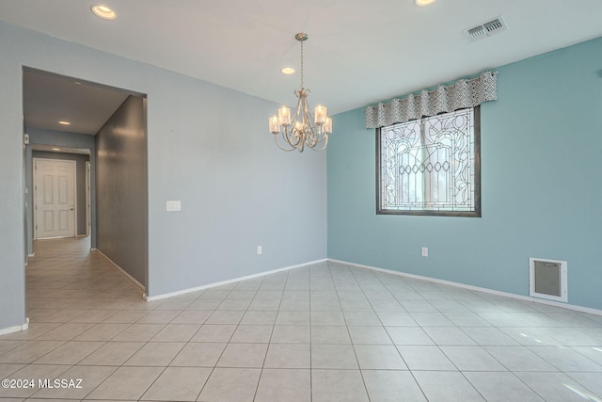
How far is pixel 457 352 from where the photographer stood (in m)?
2.07

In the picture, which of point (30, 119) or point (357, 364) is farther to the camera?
point (30, 119)

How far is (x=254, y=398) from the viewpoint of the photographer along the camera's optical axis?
160cm

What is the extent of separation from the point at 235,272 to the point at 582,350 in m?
3.59

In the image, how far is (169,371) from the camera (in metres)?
1.86

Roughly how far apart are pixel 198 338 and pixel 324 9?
2907 mm

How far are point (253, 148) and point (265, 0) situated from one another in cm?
221

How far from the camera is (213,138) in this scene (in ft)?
12.2

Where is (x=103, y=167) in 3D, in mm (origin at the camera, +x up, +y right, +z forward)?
(707, -4115, 5762)

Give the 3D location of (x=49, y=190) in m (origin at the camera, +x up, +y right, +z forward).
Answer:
(0.30, -7.39, 8.10)

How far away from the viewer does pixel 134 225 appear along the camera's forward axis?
3887 millimetres

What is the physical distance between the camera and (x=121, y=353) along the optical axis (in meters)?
2.08

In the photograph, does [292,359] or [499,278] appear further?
[499,278]

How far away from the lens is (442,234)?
12.5 feet

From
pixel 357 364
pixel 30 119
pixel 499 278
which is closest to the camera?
pixel 357 364

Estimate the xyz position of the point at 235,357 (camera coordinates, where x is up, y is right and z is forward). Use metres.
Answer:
(-1.15, -0.48, 2.02)

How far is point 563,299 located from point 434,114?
2.58 m

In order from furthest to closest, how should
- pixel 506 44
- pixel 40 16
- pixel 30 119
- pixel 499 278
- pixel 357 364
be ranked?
1. pixel 30 119
2. pixel 499 278
3. pixel 506 44
4. pixel 40 16
5. pixel 357 364

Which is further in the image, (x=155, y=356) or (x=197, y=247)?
(x=197, y=247)

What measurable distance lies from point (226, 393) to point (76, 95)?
460 cm

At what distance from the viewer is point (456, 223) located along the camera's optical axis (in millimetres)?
3670

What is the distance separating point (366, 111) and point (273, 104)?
153cm

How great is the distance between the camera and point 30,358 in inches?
79.0
